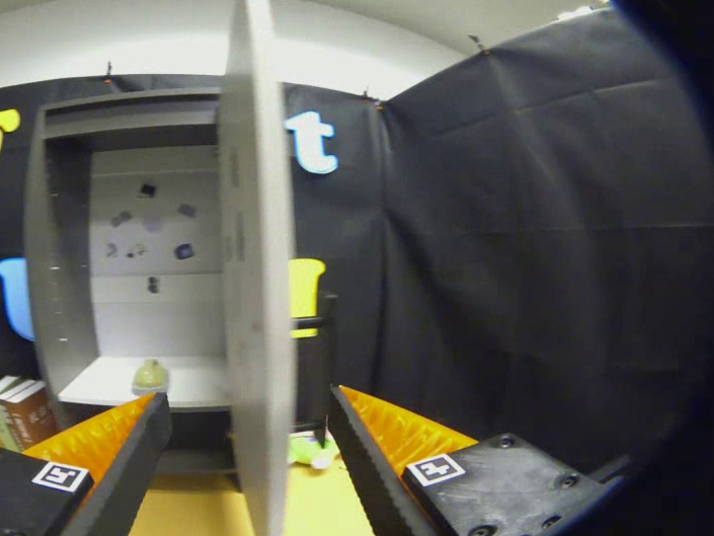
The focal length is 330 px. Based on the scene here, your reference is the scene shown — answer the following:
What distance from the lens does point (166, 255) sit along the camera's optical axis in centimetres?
69.0

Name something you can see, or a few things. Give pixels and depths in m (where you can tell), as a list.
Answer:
- cabinet door (256, 285)
- grey cabinet (54, 285): 0.408 m
- shelf (98, 386): 0.447 m
- small greenish bottle (149, 376): 0.503 m

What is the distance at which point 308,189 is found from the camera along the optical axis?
1093 millimetres

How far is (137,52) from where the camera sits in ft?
2.475

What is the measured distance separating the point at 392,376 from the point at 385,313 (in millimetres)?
278

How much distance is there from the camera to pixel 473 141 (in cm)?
89.4

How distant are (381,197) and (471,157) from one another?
0.426 metres

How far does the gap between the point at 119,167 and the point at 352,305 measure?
2.980 ft

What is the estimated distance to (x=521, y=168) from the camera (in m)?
0.772

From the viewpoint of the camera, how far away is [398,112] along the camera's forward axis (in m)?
1.170

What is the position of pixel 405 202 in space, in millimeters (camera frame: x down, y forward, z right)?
(-270, 1202, 189)

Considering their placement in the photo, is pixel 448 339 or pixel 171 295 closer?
pixel 171 295

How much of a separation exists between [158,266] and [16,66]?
1.131 metres

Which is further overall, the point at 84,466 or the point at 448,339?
the point at 448,339

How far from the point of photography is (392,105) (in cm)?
118.8

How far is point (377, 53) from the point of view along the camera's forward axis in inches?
50.89

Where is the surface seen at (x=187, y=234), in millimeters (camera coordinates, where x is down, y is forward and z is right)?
(-92, 712, -398)

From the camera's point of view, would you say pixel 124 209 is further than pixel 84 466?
Yes
